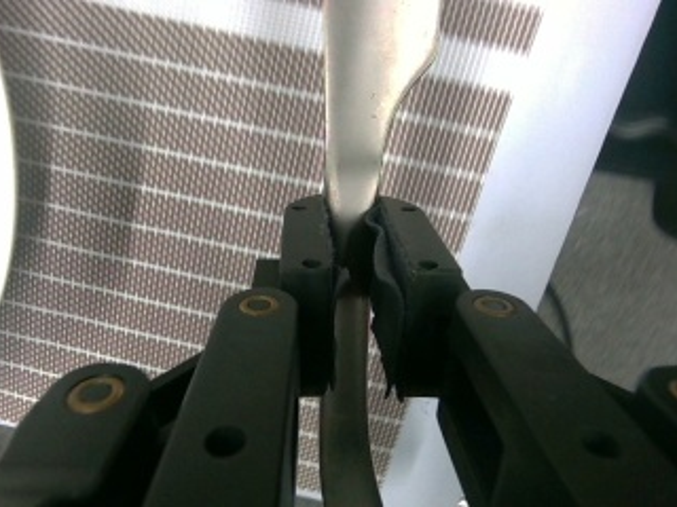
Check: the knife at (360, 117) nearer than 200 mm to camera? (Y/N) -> Y
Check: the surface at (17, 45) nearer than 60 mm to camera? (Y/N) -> N
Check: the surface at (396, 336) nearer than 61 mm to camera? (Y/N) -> N
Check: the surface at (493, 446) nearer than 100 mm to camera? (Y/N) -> Y
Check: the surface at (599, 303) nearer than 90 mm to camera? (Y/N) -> N
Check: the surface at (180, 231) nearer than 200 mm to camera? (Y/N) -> Y
